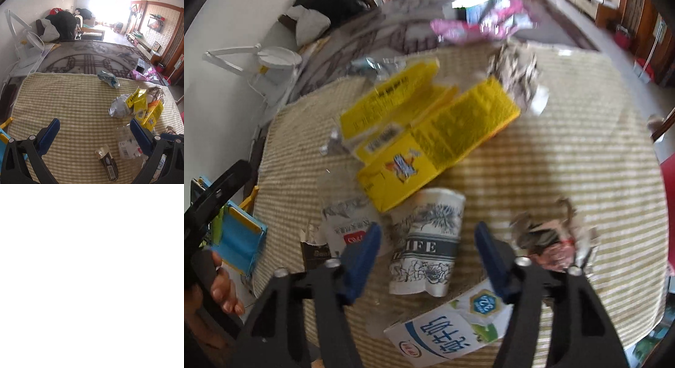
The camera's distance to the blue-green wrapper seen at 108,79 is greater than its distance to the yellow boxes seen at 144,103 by 3.2 inches.
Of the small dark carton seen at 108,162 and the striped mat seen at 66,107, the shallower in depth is the small dark carton.
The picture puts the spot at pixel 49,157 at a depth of 6.0 inches.
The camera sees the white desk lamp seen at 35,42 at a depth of 12.7 inches.
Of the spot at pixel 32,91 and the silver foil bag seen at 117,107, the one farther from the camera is the spot at pixel 32,91.
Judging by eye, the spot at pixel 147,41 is 95.4 inches from the camera.
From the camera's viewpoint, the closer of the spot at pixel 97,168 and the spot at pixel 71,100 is the spot at pixel 97,168.
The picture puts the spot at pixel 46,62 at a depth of 14.6 inches.
